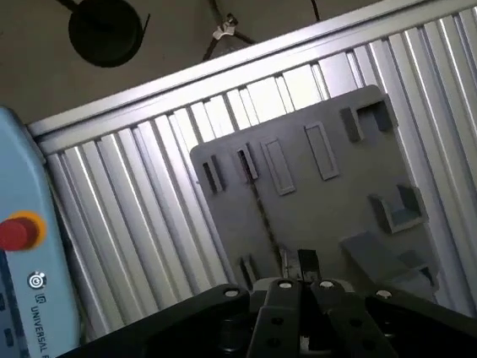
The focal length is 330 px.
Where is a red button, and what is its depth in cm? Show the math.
Position in the image: (19, 231)
Opposite edges: (19, 218), (19, 250)
Span in pixels = 250 - 218 = 32 px
True span ≈ 2.8 cm
Distance from the camera = focal length * true span / span in pixels = 330 * 2.8 / 32 = 28.9 cm
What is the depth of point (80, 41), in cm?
108.9
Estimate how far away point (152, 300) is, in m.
0.351
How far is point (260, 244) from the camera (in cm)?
34.5
